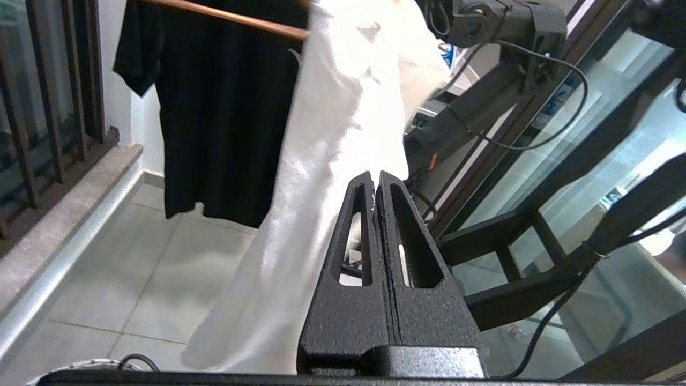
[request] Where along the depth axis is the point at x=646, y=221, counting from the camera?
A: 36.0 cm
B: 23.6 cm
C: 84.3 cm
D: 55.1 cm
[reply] B
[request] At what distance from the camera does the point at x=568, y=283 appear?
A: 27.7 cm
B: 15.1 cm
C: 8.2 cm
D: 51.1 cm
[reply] A
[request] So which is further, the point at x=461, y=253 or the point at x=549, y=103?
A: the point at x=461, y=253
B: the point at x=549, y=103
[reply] B
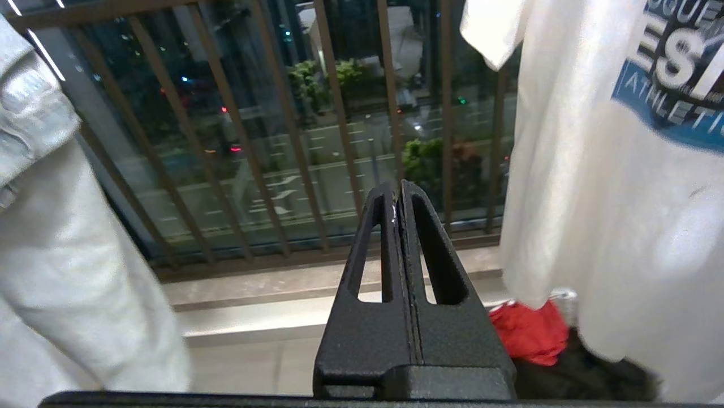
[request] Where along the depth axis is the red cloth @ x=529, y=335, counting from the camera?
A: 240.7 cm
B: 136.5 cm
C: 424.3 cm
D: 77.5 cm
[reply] D
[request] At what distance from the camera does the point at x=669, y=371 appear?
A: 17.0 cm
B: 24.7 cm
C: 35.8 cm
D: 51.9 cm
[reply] D
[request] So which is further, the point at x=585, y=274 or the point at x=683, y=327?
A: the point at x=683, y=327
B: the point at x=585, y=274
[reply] B
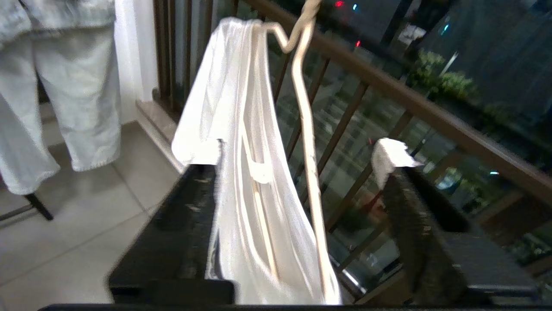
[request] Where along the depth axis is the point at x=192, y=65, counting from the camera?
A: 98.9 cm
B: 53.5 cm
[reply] A
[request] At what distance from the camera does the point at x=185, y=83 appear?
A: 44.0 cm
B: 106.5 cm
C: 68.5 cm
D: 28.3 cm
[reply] B
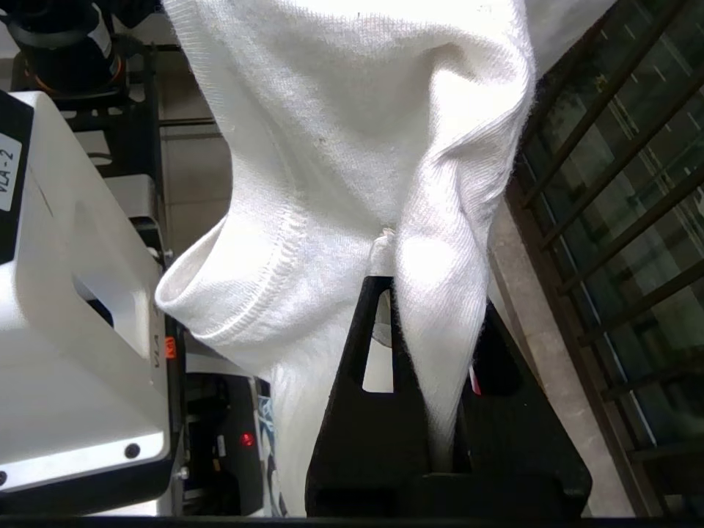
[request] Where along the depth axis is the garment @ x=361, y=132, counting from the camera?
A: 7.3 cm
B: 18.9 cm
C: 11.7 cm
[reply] C
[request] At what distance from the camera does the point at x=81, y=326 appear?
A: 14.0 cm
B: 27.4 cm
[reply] B
